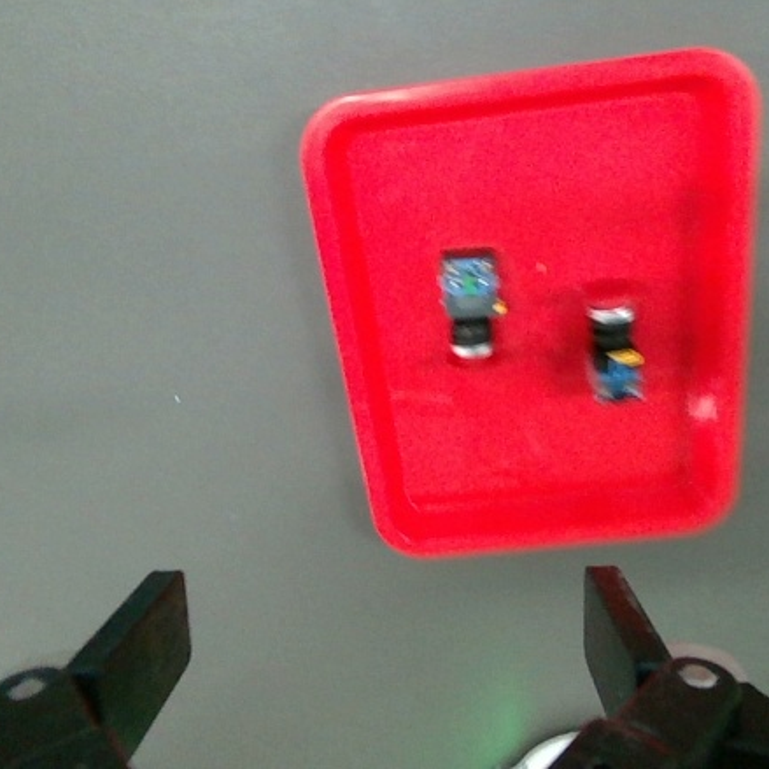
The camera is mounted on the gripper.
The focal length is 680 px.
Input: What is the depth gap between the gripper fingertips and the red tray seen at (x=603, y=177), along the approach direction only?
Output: 0.280 m
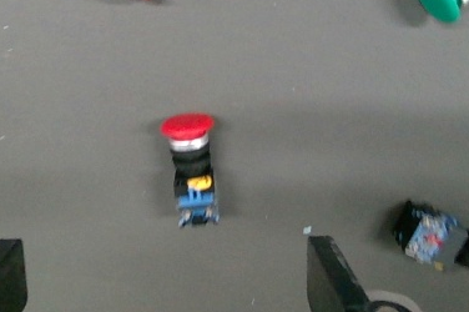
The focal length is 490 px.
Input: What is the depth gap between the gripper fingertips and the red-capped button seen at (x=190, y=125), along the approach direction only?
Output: 0.187 m
